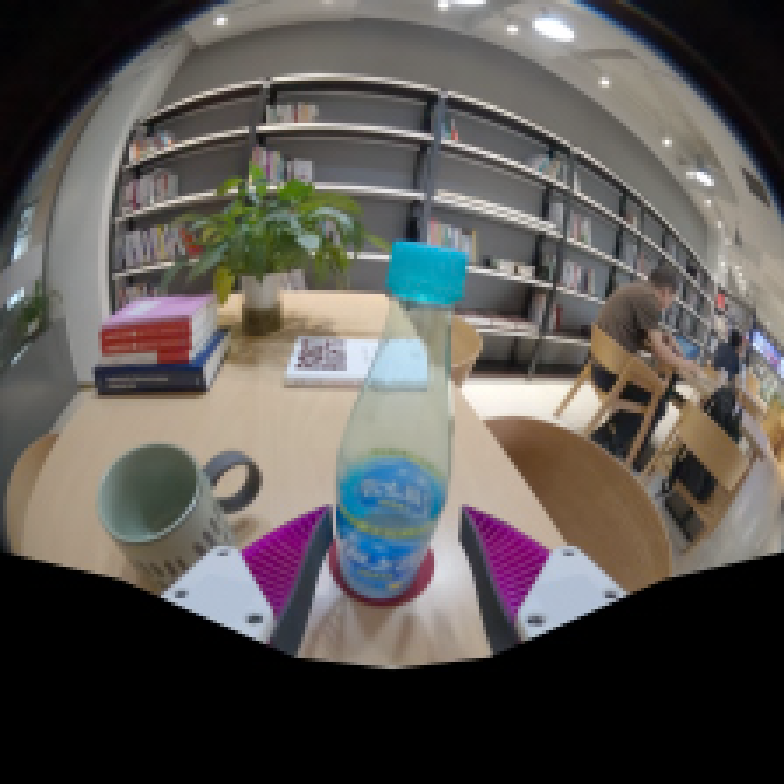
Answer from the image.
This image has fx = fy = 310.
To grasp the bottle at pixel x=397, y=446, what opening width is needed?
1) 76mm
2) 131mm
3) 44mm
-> 3) 44mm
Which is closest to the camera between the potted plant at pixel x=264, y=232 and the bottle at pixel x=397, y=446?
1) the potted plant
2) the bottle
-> 2) the bottle
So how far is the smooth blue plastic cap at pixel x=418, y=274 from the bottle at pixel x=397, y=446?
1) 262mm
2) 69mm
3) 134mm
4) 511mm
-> 2) 69mm
